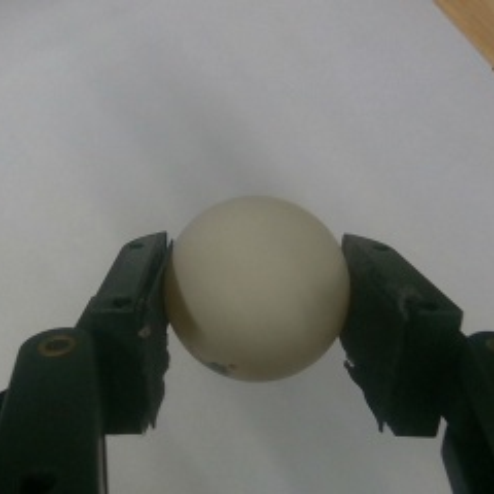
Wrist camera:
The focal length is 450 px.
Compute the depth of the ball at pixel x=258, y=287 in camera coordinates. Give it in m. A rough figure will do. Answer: 0.09 m or so.
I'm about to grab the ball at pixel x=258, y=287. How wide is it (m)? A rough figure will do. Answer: That'd be about 0.04 m.
